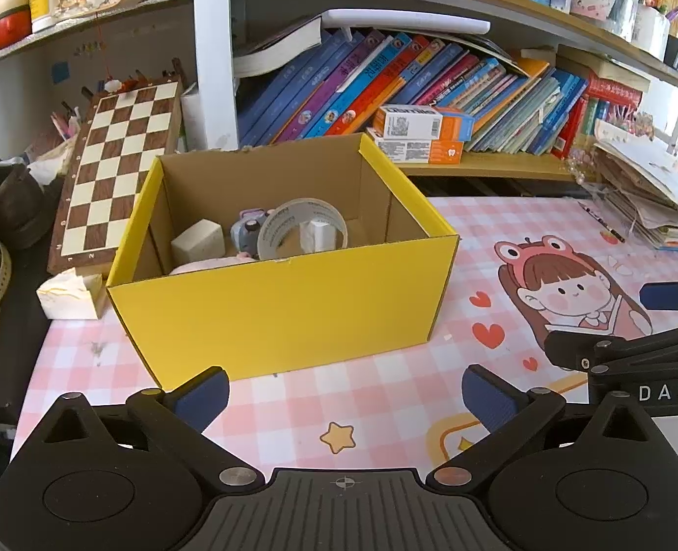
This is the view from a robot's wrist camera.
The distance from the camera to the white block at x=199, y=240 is 0.355 meters.
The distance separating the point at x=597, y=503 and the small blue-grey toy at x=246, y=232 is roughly 0.370 meters.
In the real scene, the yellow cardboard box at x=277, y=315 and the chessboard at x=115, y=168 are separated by 0.301 meters, point to point.
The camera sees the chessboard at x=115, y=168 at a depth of 0.366 meters.
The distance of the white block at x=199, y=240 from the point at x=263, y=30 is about 0.461 meters.
